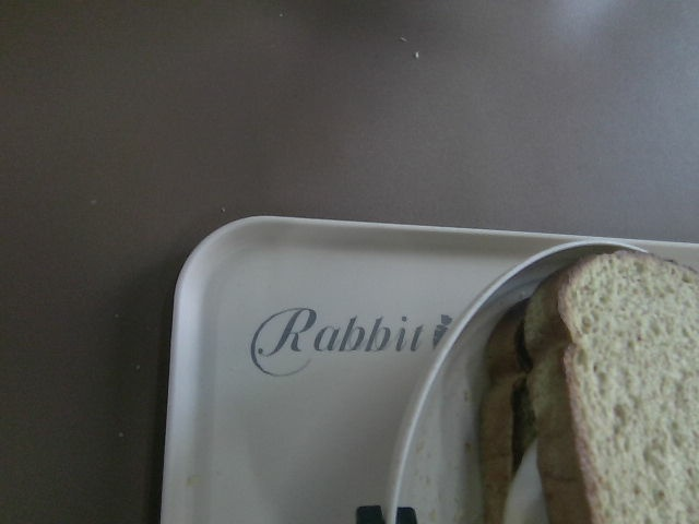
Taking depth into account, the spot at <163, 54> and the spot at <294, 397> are 6.7 inches apart.
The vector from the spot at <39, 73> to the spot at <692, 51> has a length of 14.7 inches.
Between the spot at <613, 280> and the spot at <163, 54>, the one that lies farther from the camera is the spot at <163, 54>.
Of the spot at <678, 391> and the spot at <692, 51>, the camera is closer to the spot at <678, 391>.
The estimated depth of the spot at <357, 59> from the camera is 10.4 inches.
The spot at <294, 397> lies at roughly 8.3 inches from the camera.
